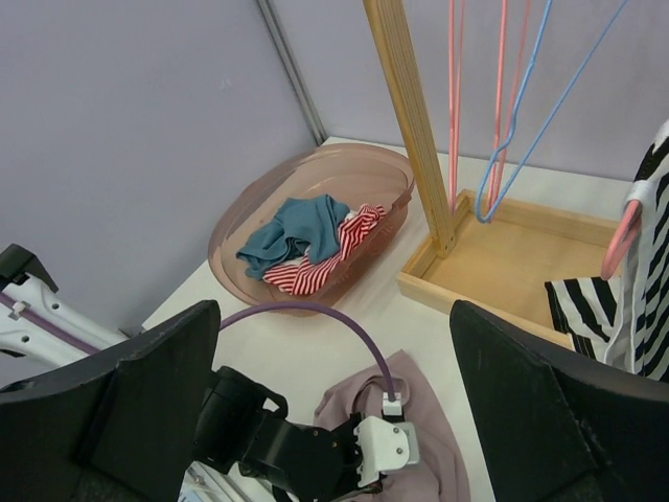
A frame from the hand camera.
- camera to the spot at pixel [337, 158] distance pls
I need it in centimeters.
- 92.8 cm
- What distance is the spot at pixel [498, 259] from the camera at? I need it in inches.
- 27.7 in
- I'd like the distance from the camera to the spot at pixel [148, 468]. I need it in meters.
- 0.094 m
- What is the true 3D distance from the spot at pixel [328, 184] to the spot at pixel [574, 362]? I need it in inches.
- 35.3 in
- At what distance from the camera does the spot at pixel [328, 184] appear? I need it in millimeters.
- 960 mm
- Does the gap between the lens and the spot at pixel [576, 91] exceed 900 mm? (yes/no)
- No
